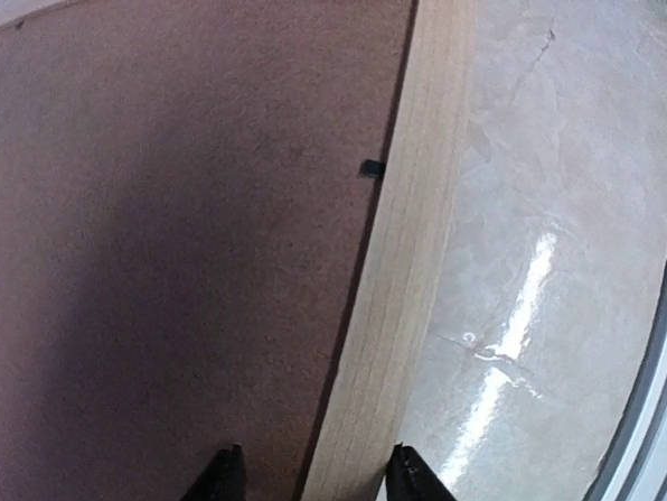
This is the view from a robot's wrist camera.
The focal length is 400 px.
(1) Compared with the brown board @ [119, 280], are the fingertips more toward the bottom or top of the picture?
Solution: The fingertips are closer to the bottom edge than the brown board @ [119, 280].
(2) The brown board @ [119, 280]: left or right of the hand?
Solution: Left, that's it.
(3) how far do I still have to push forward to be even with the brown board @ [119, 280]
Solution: Looks like 4.1 centimetres.
